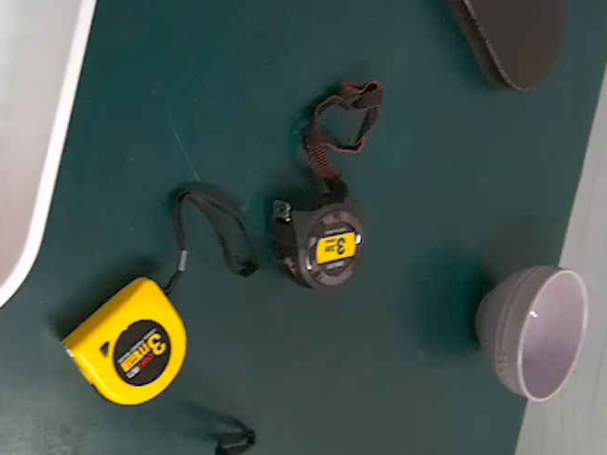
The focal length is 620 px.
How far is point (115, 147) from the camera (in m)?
0.335
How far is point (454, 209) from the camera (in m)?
0.529
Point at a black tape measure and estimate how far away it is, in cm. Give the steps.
Position in the image: (316, 233)
Edges: (313, 287), (333, 93)
Apparent span = √((333 - 313)² + (287 - 93)²) = 195 px
True span ≈ 12.4 cm
Distance from the camera = focal length · true span / apparent span = 620 · 12.4 / 195 = 39.4 cm
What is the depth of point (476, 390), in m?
0.600
